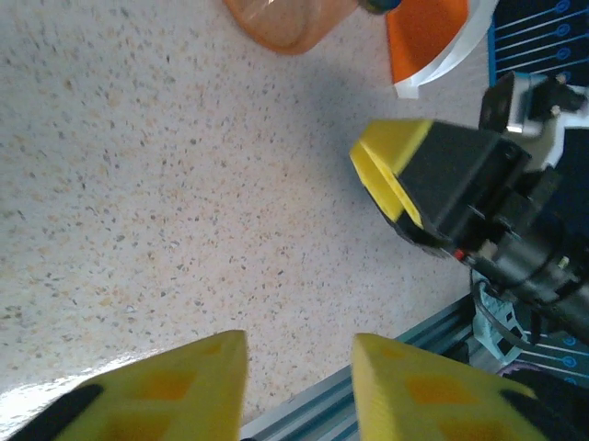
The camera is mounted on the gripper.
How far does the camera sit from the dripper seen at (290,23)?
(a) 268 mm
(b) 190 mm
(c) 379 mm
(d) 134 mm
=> a
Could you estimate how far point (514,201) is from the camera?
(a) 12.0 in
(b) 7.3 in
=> b
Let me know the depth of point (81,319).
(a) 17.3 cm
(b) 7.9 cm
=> a
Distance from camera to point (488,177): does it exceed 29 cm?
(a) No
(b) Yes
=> a
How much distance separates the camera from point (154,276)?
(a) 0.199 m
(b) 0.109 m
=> a
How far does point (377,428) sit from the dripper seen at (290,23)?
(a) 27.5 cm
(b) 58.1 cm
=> a
